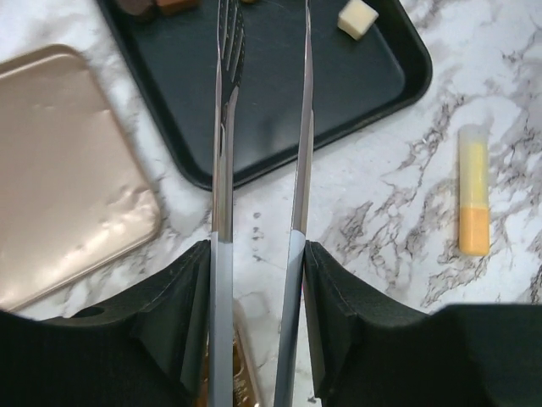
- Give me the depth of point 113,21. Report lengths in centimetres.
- 26.8 centimetres
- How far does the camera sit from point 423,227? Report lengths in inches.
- 11.7 inches
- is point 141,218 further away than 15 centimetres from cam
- yes
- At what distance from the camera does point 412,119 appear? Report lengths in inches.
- 12.1 inches
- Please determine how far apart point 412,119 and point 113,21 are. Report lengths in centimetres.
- 27.3 centimetres
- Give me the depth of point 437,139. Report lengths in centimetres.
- 30.8 centimetres
